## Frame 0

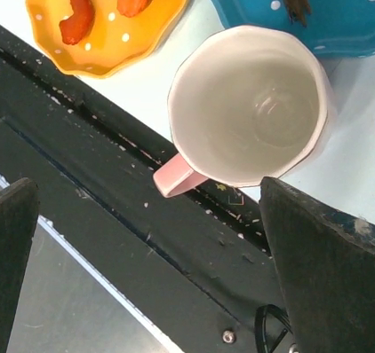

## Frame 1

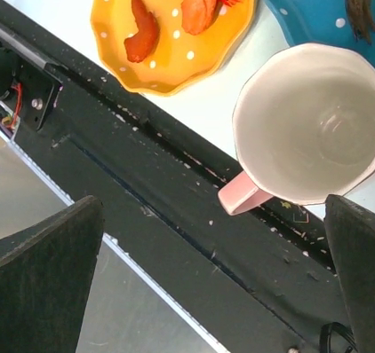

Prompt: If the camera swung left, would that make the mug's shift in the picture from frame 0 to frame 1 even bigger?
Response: Yes

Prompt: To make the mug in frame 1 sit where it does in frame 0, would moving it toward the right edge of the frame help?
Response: No

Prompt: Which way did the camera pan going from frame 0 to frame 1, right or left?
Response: Left

